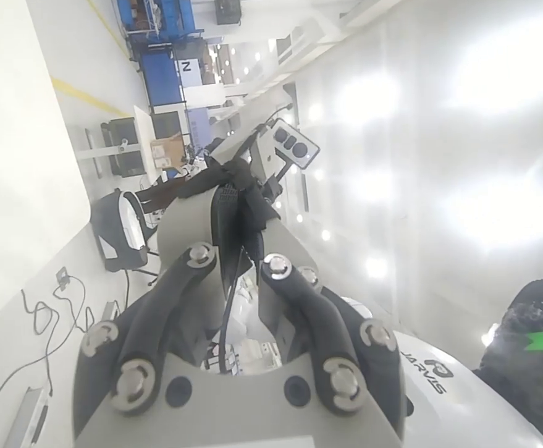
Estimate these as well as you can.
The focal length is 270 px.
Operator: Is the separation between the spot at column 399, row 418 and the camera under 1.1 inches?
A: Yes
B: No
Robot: B
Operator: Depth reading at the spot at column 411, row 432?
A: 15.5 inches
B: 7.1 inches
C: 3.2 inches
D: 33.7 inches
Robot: A
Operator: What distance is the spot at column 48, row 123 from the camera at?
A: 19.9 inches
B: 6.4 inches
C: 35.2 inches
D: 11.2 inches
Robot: A
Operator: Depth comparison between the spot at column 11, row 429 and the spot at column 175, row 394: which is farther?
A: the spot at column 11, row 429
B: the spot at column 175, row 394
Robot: A
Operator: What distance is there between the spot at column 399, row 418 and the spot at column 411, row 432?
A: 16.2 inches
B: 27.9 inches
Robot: A
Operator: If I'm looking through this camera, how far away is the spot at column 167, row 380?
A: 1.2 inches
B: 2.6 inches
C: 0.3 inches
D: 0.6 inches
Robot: B
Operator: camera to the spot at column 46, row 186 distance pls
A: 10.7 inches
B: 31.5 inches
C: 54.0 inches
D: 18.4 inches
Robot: D
